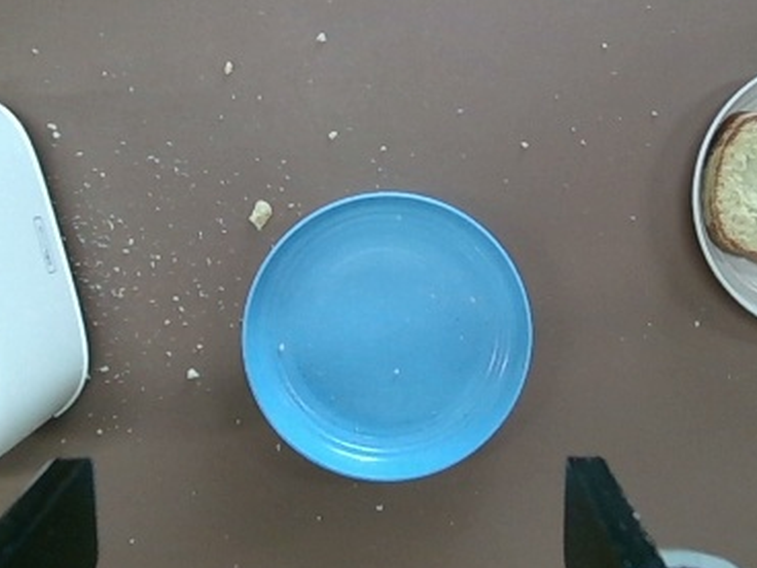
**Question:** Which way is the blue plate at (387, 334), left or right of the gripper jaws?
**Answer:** right

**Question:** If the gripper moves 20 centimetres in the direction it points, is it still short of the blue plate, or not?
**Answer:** yes

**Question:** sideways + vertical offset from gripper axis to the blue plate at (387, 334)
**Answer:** 1.3 centimetres right, then 8.5 centimetres down

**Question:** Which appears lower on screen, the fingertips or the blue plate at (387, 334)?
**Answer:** the fingertips

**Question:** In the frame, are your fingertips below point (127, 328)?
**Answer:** yes

